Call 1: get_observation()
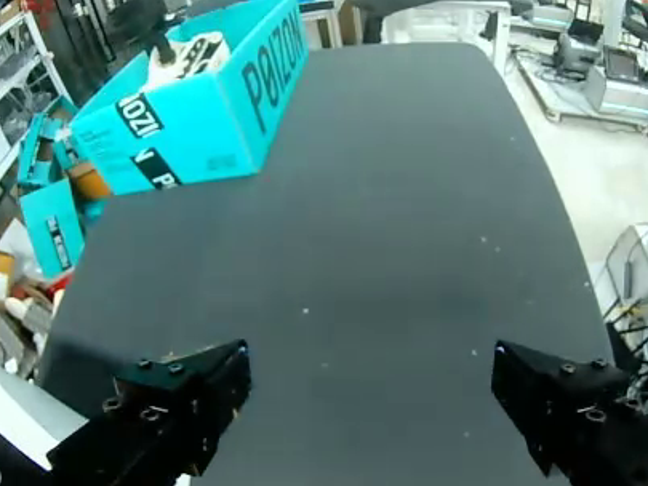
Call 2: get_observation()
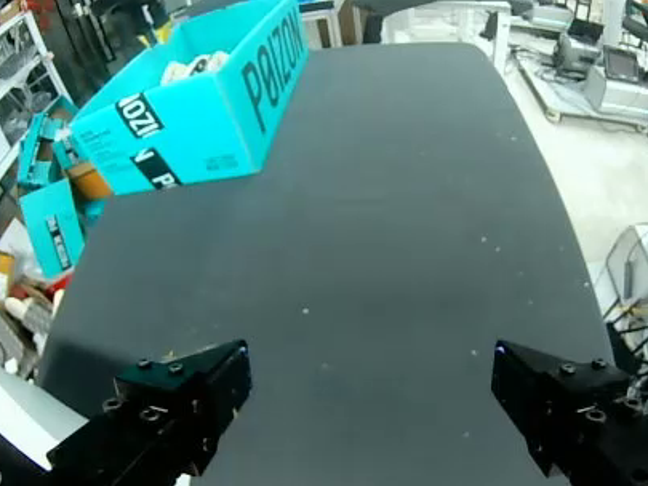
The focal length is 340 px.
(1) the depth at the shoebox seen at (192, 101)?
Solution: 348 millimeters
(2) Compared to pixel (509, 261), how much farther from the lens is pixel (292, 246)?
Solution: 67 millimeters
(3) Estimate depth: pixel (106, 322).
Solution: 352 millimeters
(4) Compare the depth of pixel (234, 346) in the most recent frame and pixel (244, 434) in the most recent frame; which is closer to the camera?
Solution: pixel (234, 346) in the most recent frame
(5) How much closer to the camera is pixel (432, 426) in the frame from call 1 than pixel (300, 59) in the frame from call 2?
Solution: 371 millimeters
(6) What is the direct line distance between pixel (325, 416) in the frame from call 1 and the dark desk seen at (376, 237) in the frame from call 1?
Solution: 182 millimeters
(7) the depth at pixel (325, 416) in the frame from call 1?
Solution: 249 millimeters
